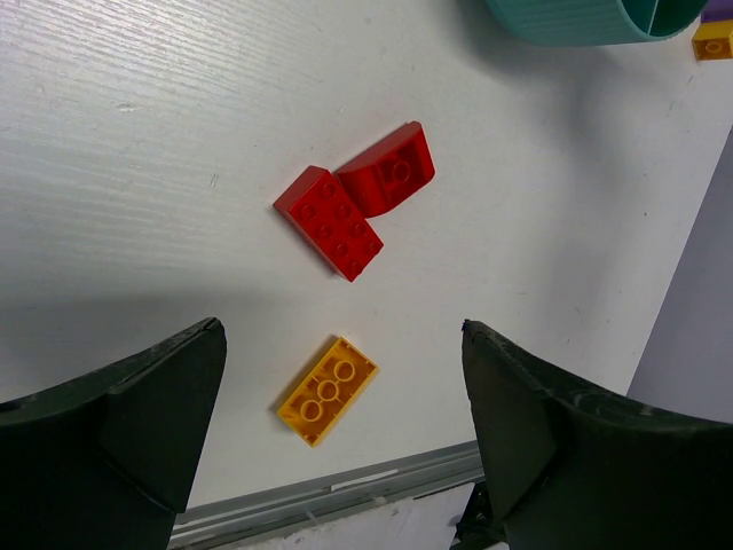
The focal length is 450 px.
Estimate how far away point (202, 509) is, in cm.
28.6
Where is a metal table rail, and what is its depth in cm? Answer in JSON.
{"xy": [332, 493], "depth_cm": 35.7}
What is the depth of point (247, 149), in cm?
23.0
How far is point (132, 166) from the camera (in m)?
0.203
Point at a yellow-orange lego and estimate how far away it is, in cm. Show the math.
Pixel: (329, 390)
Endpoints: (294, 430), (359, 350)
Size in the image = sqrt((359 - 294)**2 + (430 - 350)**2) = 103 px
True size ~ 6.5 cm
Distance from the camera = focal length * true size / size in the image = 450 * 6.5 / 103 = 28.4 cm
